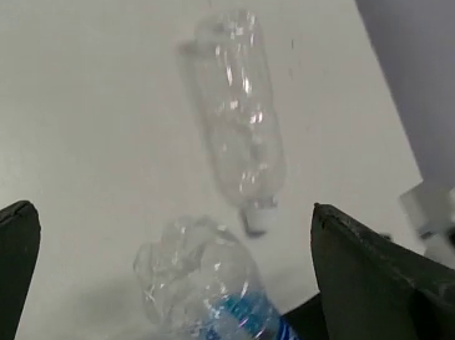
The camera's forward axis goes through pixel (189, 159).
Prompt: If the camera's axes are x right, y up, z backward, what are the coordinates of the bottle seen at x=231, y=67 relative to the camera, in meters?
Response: (0.041, 0.090, -0.482)

